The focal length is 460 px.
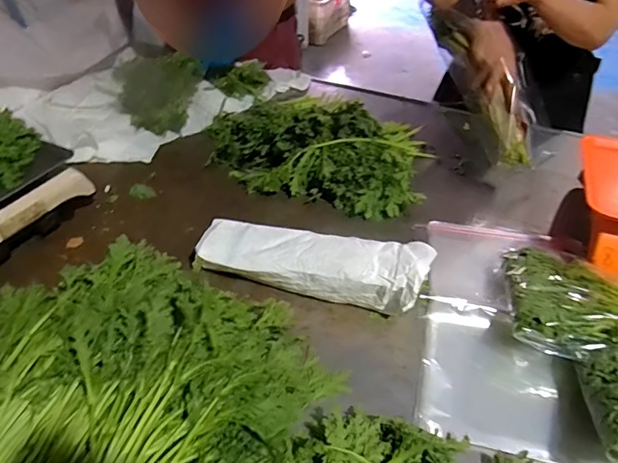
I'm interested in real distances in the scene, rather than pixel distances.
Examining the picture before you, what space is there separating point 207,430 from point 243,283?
26.7 centimetres

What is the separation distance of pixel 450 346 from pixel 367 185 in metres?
0.307

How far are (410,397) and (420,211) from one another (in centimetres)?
35.9

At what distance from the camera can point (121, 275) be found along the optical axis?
1.951 feet

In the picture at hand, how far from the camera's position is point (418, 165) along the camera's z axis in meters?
0.949

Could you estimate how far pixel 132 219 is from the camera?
0.805m

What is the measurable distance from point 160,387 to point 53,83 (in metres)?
1.028

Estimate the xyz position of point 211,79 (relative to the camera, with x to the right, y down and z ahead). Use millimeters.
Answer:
(-248, -387, 1172)

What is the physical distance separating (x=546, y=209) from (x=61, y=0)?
119.0cm

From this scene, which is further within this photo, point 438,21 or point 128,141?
point 128,141

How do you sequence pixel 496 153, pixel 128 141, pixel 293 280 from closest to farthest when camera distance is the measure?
pixel 293 280, pixel 496 153, pixel 128 141

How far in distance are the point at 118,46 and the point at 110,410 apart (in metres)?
1.106

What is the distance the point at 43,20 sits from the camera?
1.105 meters

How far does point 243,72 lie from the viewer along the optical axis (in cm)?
119.0

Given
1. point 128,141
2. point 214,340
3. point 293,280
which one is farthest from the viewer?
point 128,141

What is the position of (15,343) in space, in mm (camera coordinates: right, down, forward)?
(-367, 140, 575)

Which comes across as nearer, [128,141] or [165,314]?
[165,314]

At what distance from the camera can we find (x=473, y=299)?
2.263 ft

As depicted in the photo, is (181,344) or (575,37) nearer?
(181,344)

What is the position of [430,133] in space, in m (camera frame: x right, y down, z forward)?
(0.273, -0.220, 1.033)

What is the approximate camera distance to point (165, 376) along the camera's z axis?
45.8 cm

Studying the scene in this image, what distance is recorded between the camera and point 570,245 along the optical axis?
0.743 m

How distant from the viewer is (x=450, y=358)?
594 millimetres
